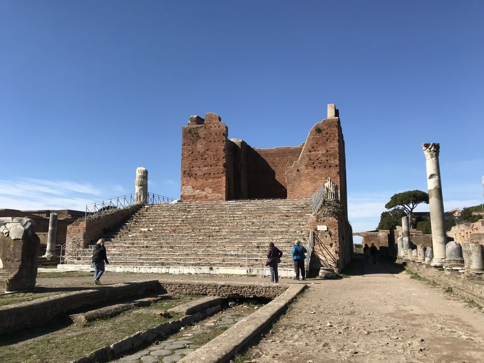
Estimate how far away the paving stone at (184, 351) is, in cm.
504.5
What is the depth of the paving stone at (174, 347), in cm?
534.0
